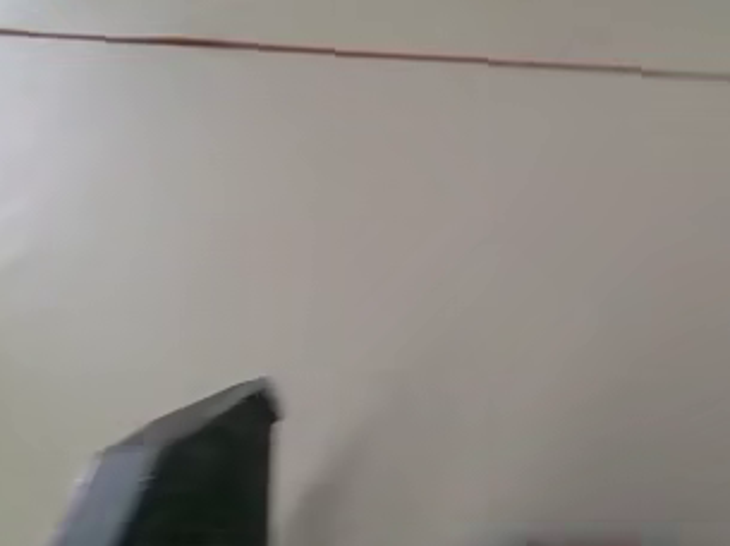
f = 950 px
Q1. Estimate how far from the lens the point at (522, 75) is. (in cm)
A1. About 21.0cm from the camera.

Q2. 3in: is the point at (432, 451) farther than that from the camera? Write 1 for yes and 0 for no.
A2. 1

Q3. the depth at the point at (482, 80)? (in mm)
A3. Close to 212mm.

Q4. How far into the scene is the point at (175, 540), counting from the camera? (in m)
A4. Its depth is about 0.076m.

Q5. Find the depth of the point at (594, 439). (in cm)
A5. Its depth is about 12.2cm.

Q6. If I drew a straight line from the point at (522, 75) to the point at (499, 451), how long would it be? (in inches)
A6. I get 4.4in.

